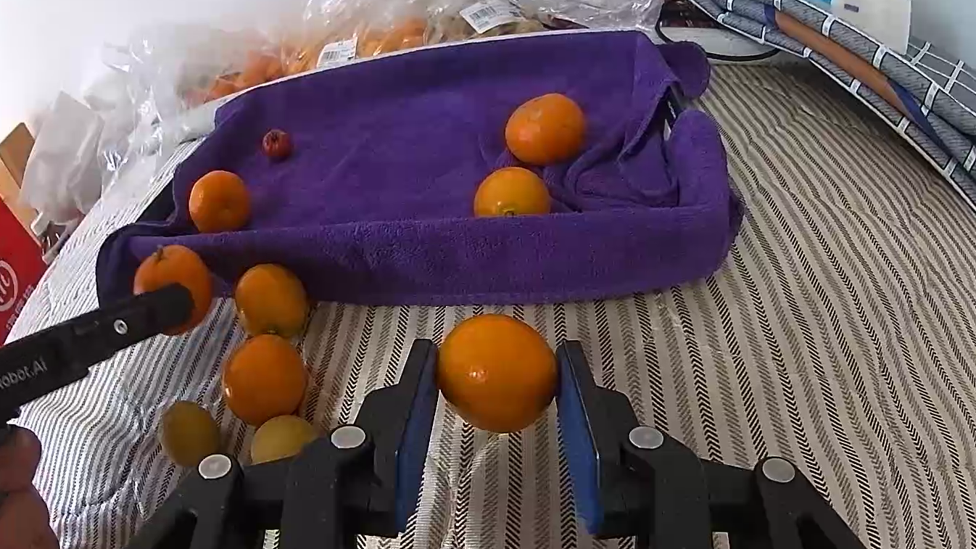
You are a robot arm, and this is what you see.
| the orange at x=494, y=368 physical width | 31 mm. |
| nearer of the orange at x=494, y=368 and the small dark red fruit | The orange. |
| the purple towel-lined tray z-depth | 281 mm. |
